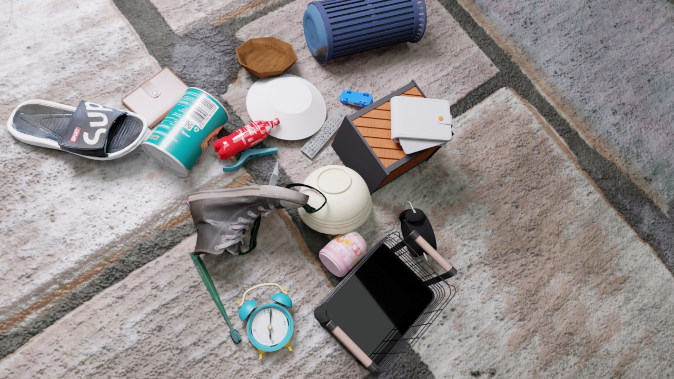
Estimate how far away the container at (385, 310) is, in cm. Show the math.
Edges: (436, 249), (345, 347)
Physical size across the line of sight ~ 24.7 cm
Apparent size = sqrt((436 - 345)**2 + (347 - 249)**2) = 134 px
Focal length ~ 480 px
Distance from the camera = focal length * physical size / apparent size = 480 * 24.7 / 134 = 88.5 cm
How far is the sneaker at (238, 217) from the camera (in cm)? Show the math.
Edges: (189, 210), (308, 198)
Physical size across the line of sight ~ 21.6 cm
Apparent size = sqrt((308 - 189)**2 + (210 - 198)**2) = 120 px
Distance from the camera = focal length * physical size / apparent size = 480 * 21.6 / 120 = 86.4 cm
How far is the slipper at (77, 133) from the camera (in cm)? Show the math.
Edges: (12, 111), (141, 142)
Physical size across the line of sight ~ 24.6 cm
Apparent size = sqrt((141 - 12)**2 + (142 - 111)**2) = 133 px
Distance from the camera = focal length * physical size / apparent size = 480 * 24.6 / 133 = 88.8 cm
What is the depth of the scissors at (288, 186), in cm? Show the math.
Edges: (277, 160), (241, 254)
Physical size across the line of sight ~ 19.2 cm
Apparent size = sqrt((277 - 241)**2 + (254 - 160)**2) = 101 px
Distance from the camera = focal length * physical size / apparent size = 480 * 19.2 / 101 = 91.2 cm
